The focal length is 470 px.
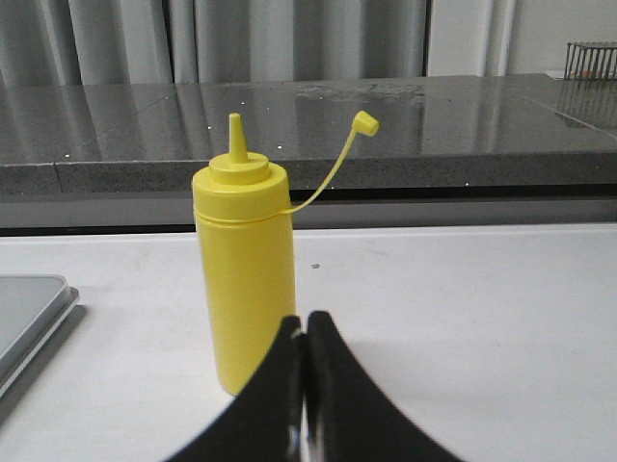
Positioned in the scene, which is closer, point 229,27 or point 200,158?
point 200,158

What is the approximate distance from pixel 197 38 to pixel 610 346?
3.299ft

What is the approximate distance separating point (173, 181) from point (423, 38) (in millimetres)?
781

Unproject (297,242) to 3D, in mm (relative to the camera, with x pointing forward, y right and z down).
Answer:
(571, -10, 27)

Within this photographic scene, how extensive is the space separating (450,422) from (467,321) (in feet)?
0.387

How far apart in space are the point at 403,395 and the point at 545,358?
122 mm

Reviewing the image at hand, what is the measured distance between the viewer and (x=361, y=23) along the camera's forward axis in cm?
108.1

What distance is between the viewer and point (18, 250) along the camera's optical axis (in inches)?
22.81

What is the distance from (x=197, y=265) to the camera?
530 mm

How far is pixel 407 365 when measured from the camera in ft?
1.225

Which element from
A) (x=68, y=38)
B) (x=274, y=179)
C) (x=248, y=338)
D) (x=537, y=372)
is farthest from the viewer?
(x=68, y=38)

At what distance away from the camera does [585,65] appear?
1048 millimetres

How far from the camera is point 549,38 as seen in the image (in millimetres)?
1099

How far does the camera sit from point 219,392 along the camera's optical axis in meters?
0.354

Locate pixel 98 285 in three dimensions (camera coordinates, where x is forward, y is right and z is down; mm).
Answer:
(499, -216, 68)

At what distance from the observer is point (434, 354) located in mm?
384

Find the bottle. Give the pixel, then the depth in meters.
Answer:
[243, 270], 0.298 meters

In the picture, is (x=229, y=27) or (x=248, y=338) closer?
(x=248, y=338)

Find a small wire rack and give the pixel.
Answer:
(590, 58)
